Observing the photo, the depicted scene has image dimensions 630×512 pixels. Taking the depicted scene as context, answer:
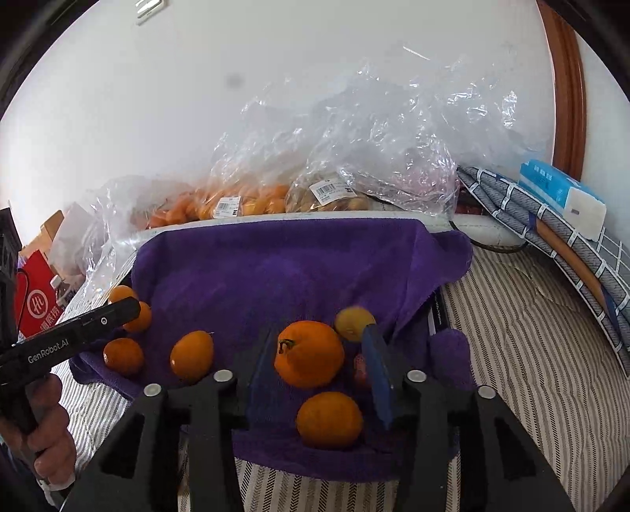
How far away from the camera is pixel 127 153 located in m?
0.384

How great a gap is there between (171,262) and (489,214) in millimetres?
400

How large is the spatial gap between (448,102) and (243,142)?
0.306 metres

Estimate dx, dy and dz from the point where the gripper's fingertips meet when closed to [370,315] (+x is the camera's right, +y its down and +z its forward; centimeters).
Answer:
(3.3, -0.5, 2.8)

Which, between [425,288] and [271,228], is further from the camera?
[271,228]

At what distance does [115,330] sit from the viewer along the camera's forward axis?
0.183 meters

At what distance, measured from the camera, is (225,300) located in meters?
0.216

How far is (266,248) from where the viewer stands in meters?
0.260

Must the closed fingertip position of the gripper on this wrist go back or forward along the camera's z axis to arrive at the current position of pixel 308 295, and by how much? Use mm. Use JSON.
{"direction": "forward", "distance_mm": 74}

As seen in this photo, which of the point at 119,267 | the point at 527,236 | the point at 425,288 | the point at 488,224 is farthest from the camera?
the point at 119,267

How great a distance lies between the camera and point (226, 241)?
269mm

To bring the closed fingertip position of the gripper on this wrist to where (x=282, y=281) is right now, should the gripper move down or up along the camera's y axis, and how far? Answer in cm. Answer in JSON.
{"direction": "up", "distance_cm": 2.4}

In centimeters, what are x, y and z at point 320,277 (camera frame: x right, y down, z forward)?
(0.1, 0.8, 21.7)

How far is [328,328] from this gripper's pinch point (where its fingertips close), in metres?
0.011

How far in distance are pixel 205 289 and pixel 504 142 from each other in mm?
319

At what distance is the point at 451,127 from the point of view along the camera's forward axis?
0.179 meters

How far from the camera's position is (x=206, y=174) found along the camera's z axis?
0.388 m

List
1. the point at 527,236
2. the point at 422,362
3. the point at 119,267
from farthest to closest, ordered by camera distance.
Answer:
1. the point at 119,267
2. the point at 527,236
3. the point at 422,362

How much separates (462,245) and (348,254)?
111mm

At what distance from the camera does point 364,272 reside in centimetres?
21.3

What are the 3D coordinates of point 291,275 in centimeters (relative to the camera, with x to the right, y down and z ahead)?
(-2.7, 0.7, 22.6)

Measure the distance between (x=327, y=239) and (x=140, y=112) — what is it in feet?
1.624

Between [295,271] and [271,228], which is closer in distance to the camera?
[295,271]

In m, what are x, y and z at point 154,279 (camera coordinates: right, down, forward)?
(-0.204, 0.015, 0.250)

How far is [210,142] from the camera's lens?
36.1cm

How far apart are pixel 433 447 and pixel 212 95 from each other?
1.615 ft

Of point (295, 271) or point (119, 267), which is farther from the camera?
point (119, 267)
